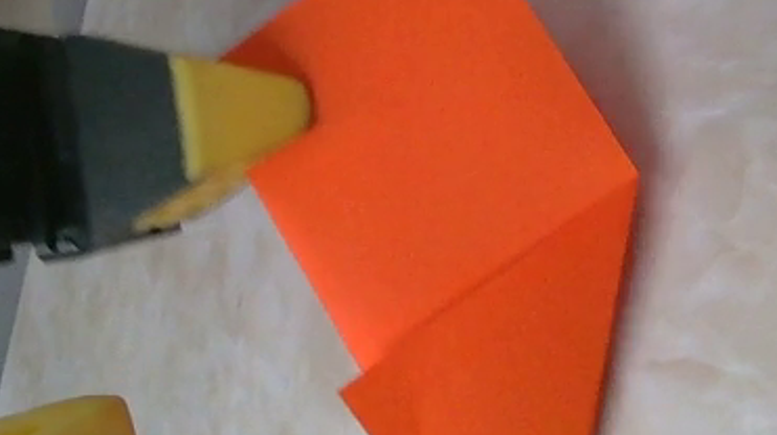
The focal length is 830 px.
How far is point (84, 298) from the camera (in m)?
0.554
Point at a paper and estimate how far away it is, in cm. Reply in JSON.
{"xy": [451, 203], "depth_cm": 22.8}
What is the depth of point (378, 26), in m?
0.238
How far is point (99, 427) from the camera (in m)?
0.086
